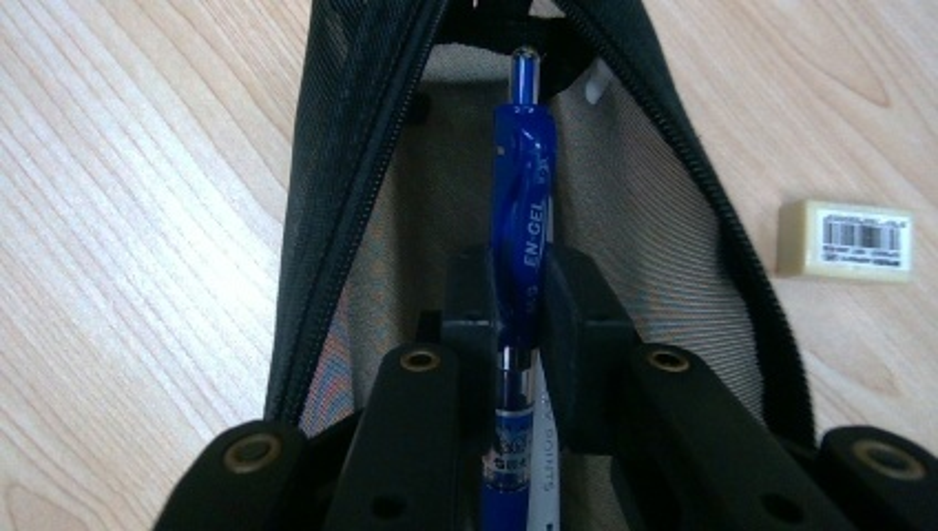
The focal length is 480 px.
Quick check: the small barcoded eraser at (846, 242) wider than 0.05 meters? Answer in JSON.
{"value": false}
Is the small barcoded eraser at (846, 242) farther from the camera than the blue gel pen at (525, 131), or is it the other way around? Answer in JSON.
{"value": "small barcoded eraser"}
